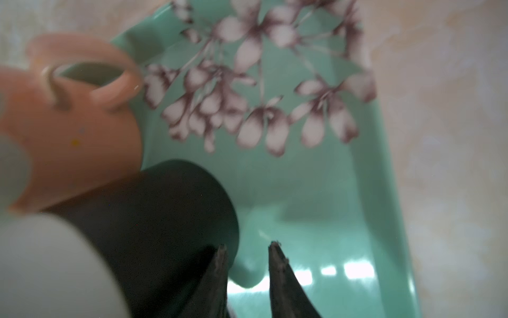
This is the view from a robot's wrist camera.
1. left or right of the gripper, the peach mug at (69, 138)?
left
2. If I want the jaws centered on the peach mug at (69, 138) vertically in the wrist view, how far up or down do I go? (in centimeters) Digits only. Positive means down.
-5.3
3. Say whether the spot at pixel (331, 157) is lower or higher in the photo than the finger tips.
higher
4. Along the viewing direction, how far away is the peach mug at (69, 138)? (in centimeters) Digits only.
9.3
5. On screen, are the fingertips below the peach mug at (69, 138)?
yes
